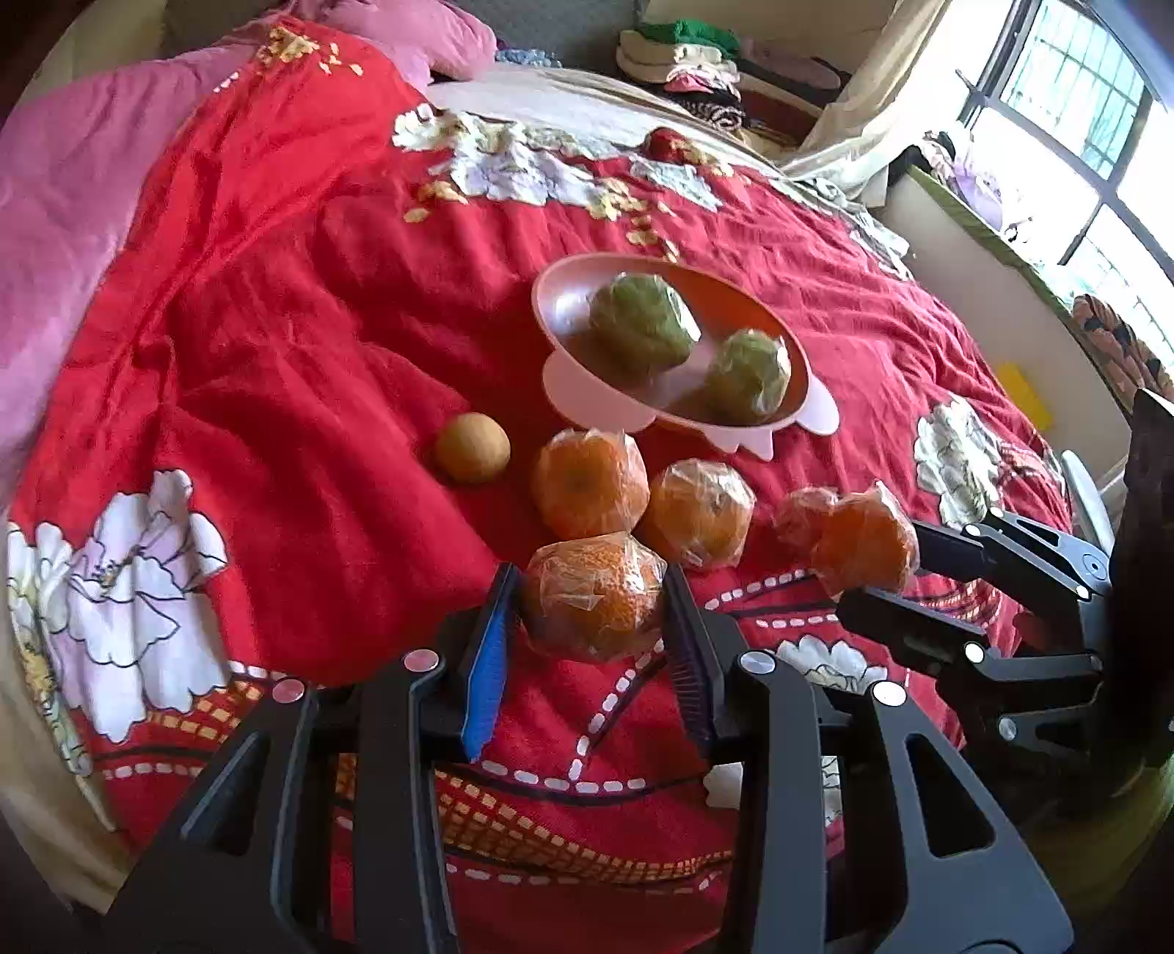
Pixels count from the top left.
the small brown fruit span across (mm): 27
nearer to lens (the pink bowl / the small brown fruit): small brown fruit
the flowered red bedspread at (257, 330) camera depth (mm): 170
